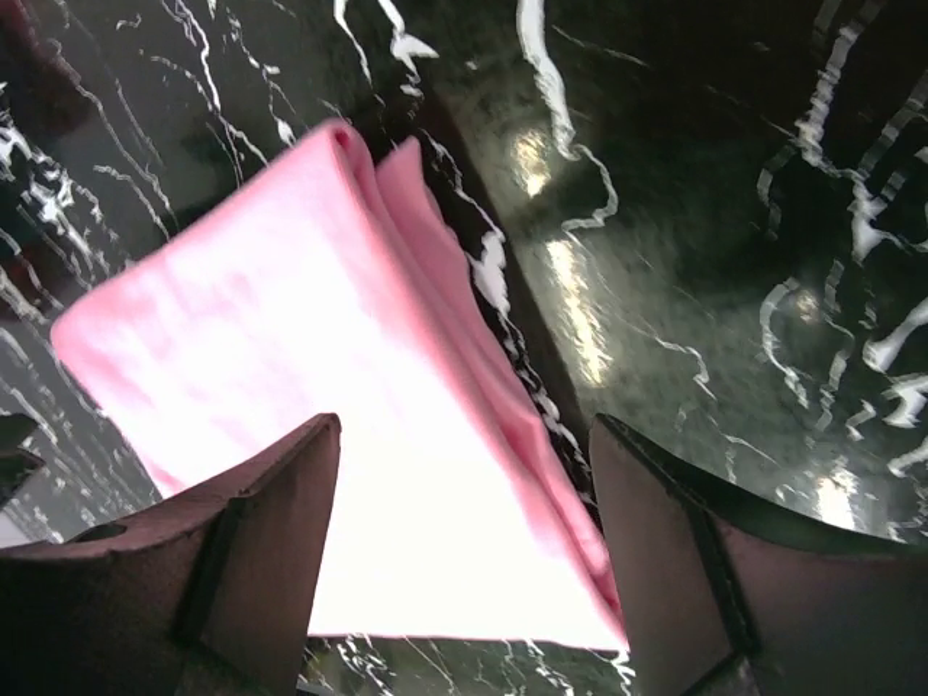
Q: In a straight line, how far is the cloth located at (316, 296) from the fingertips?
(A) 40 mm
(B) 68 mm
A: (B)
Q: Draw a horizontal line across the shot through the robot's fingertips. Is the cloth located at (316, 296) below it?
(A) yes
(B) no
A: (B)
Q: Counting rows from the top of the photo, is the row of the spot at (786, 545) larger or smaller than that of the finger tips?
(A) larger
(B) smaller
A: (A)
